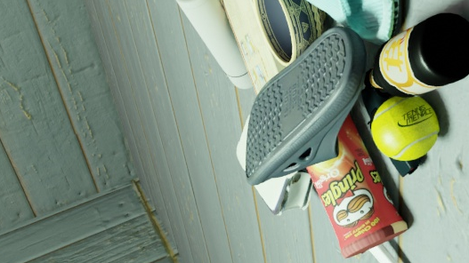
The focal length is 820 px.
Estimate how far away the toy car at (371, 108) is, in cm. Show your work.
Opposite edges: (366, 86), (414, 171)
True size ~ 10.6 cm
Size in the image = sqrt((414 - 366)**2 + (171 - 86)**2) = 98 px
Distance from the camera = focal length * true size / size in the image = 820 * 10.6 / 98 = 88.7 cm
